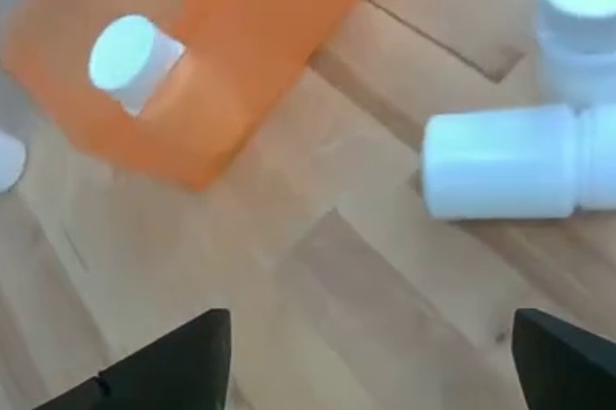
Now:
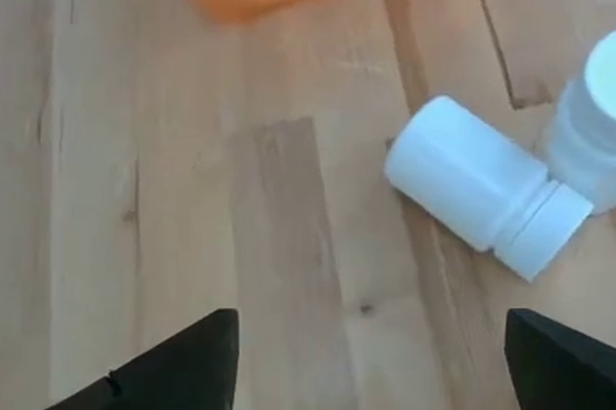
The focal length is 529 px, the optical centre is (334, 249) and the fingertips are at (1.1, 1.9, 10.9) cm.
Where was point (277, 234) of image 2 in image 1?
[373, 326]
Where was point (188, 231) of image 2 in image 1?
[294, 376]
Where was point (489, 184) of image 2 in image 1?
[530, 155]
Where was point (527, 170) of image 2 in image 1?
[555, 117]
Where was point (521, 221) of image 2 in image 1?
[586, 162]
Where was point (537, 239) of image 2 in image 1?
[614, 165]
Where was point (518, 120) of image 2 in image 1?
[508, 89]
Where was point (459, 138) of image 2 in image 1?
[474, 137]
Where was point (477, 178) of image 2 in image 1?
[516, 158]
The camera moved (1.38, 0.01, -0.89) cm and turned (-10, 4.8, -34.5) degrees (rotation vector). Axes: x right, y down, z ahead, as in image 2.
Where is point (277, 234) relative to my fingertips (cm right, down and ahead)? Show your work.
In image 1: (373, 326)
Lens distortion: small
Without the rotation = (373, 326) rotated by (10, -4.8, 34.5) degrees = (308, 234)
Shift in x = 308 - 277 = 31 px
Pixels from centre = 308 - 334 = -26 px
Depth = (focal length * move right - pixels from centre * move ahead) / shift = (529 * 1.38 - (-26) * (-0.89)) / 31 = (730.02 - 23.14) / 31 = 706.88 / 31 = 22.8 cm
Right of the camera = (x - centre x) * depth / focal length = (277 - 334) * 22.8 / 529 = -2.5 cm
Down from the camera = (y - centre y) * depth / focal length = (234 - 249) * 22.8 / 529 = -0.6 cm
From the fingertips = (right, down, depth) - fingertips = (-2.5, -0.6, 22.8) - (1.1, 1.9, 10.9) = (-3.6, -2.5, 11.9) cm
Would closing now pinch that exact spot? no
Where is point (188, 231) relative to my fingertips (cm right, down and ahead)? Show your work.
In image 1: (294, 376)
Lens distortion: small
Without the rotation = (294, 376) rotated by (10, -4.8, 34.5) degrees = (215, 231)
Shift in x = 215 - 188 = 27 px
Pixels from centre = 215 - 334 = -119 px
Depth = (focal length * move right - pixels from centre * move ahead) / shift = (529 * 1.38 - (-119) * (-0.89)) / 27 = (730.02 - 105.91) / 27 = 624.11 / 27 = 23.1 cm
Right of the camera = (x - centre x) * depth / focal length = (188 - 334) * 23.1 / 529 = -6.4 cm
Down from the camera = (y - centre y) * depth / focal length = (231 - 249) * 23.1 / 529 = -0.8 cm
From the fingertips = (right, down, depth) - fingertips = (-6.4, -0.8, 23.1) - (1.1, 1.9, 10.9) = (-7.5, -2.7, 12.2) cm
Would closing now pinch that exact spot? no
